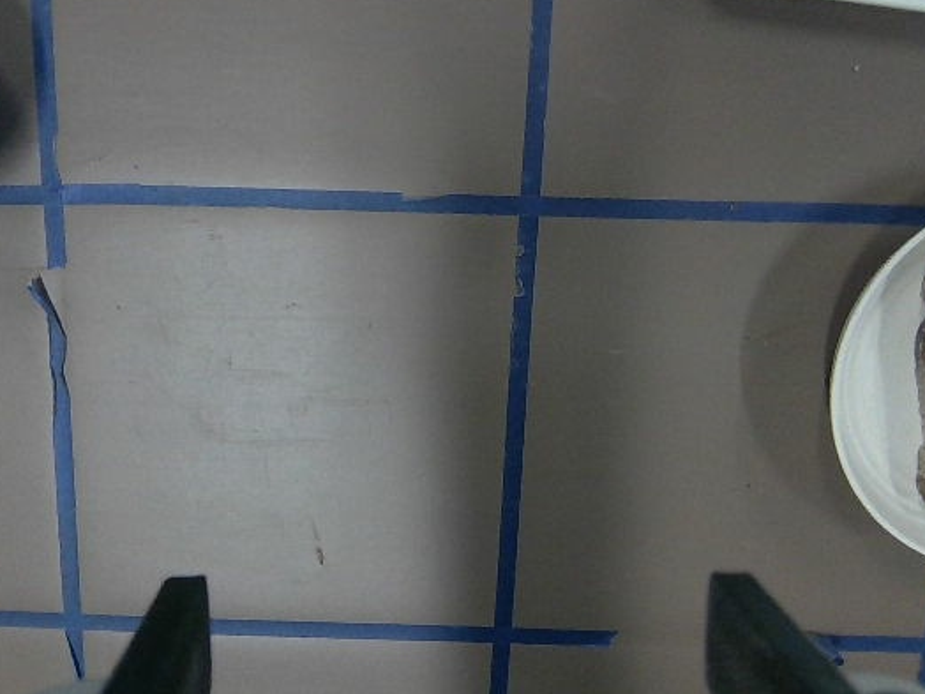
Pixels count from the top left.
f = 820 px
1. you're the gripper. is the plate located at [874, 405] less than 20 cm from your fingertips?
No.
